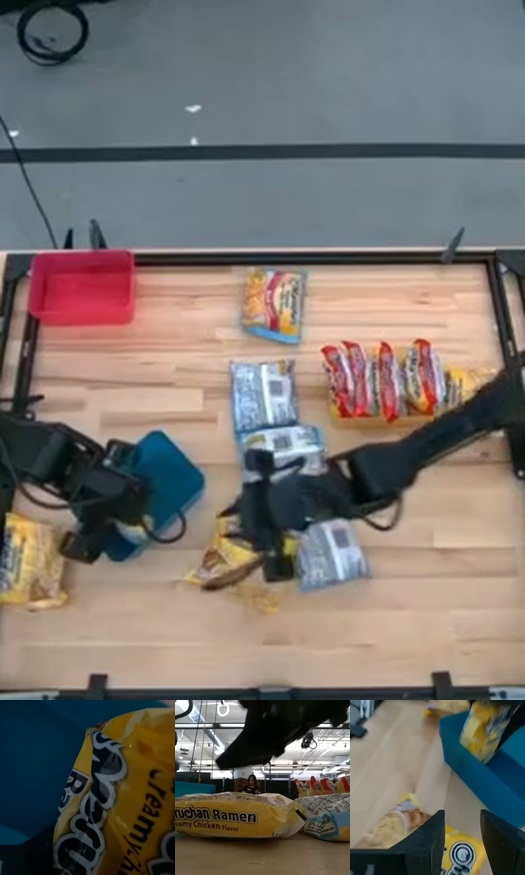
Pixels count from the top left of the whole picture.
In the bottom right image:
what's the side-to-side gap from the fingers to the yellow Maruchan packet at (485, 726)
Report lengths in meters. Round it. 0.03 m to the right
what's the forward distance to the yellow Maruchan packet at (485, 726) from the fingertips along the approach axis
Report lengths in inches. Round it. 4 in
